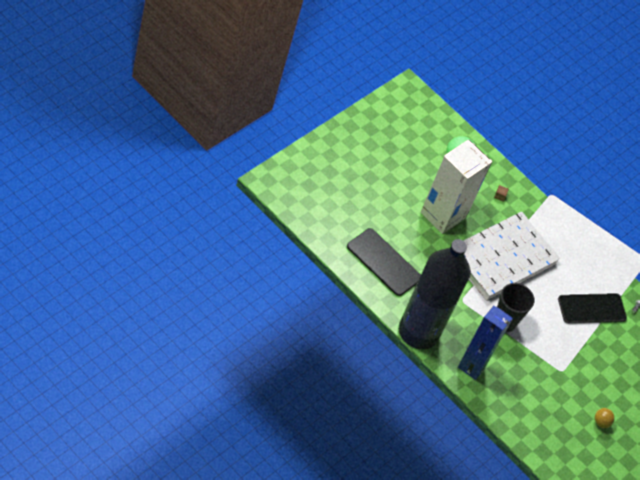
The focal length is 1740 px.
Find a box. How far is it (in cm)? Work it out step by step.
Position in the image: (484, 342)
Opposite edges: (473, 336), (495, 348)
Size in the image = sqrt((495 - 473)^2 + (348 - 336)^2) = 25 px
True size ≈ 5.1 cm
Depth = focal length * true size / size in the image = 1740 * 5.1 / 25 = 355.0 cm
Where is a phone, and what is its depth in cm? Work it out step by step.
Position in the image: (384, 261)
Opposite edges: (358, 236), (410, 287)
Size in the image = sqrt((410 - 358)^2 + (287 - 236)^2) = 73 px
True size ≈ 15.5 cm
Depth = focal length * true size / size in the image = 1740 * 15.5 / 73 = 369.5 cm
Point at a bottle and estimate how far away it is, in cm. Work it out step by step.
Position in the image: (435, 296)
Opposite edges: (417, 284), (456, 303)
Size in the image = sqrt((456 - 417)^2 + (303 - 284)^2) = 43 px
True size ≈ 8.3 cm
Depth = focal length * true size / size in the image = 1740 * 8.3 / 43 = 335.9 cm
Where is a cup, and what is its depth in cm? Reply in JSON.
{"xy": [516, 303], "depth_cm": 356.2}
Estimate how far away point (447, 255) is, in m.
3.292
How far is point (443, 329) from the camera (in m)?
3.468
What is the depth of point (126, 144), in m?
4.737
